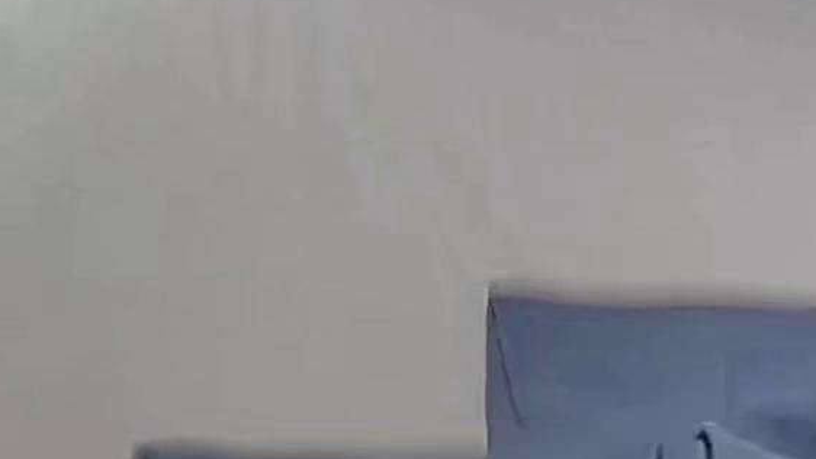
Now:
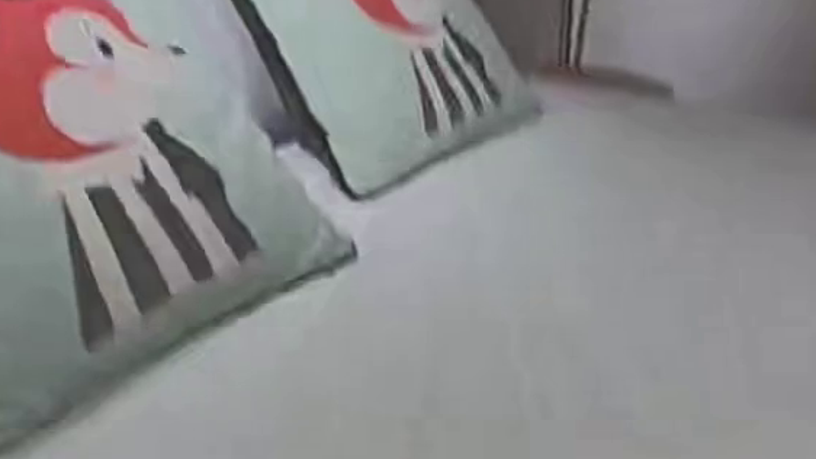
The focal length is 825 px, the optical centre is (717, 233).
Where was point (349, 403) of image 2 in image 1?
[54, 66]
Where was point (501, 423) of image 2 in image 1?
[215, 75]
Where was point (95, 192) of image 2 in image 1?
out of view
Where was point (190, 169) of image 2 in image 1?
out of view
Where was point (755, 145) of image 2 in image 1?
out of view
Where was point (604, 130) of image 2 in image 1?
out of view
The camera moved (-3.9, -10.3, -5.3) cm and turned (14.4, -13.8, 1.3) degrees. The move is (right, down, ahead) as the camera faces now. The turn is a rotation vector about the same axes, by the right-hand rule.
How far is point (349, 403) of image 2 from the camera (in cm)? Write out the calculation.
Match in image 1: (54, 66)
Lens distortion: too large to triangulate
Estimated depth ≈ 54.5 cm
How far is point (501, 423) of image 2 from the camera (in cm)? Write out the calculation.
Match in image 1: (215, 75)
Lens distortion: too large to triangulate
Estimated depth ≈ 55.3 cm
